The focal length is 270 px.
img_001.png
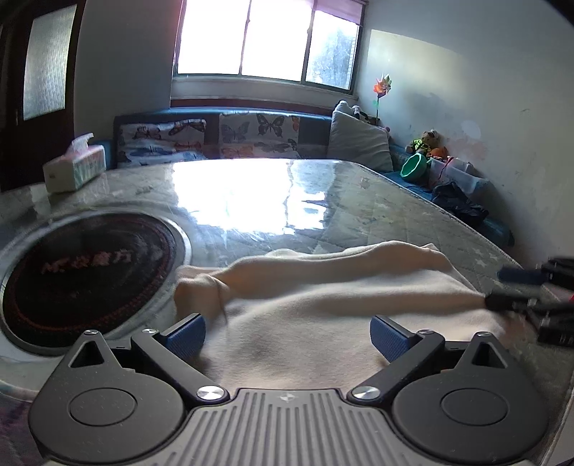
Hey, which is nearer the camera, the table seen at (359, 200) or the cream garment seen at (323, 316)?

The cream garment

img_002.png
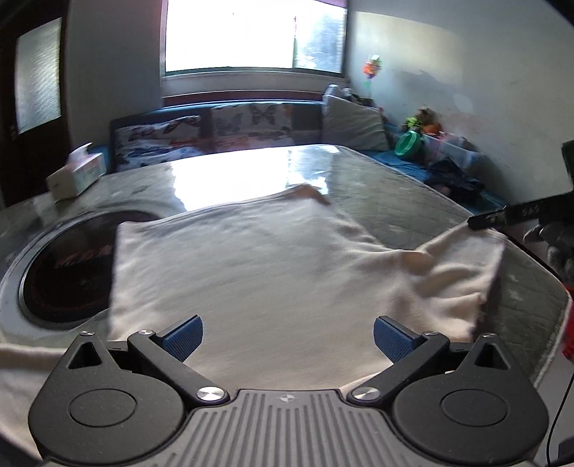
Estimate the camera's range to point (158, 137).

149.4 cm

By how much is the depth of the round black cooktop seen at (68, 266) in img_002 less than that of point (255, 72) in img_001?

204.1 cm

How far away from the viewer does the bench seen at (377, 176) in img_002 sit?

51.0 cm

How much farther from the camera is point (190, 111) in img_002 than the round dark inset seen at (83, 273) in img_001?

137.6 cm

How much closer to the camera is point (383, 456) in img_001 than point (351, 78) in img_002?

251.7 cm

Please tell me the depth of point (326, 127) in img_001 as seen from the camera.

200.2 cm

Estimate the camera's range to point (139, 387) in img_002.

5.7 cm

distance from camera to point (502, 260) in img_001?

33.3 cm

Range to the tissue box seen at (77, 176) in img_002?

38.3 cm

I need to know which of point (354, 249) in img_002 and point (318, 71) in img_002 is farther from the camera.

Point (318, 71) in img_002

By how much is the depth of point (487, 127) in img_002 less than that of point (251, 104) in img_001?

73.9 cm

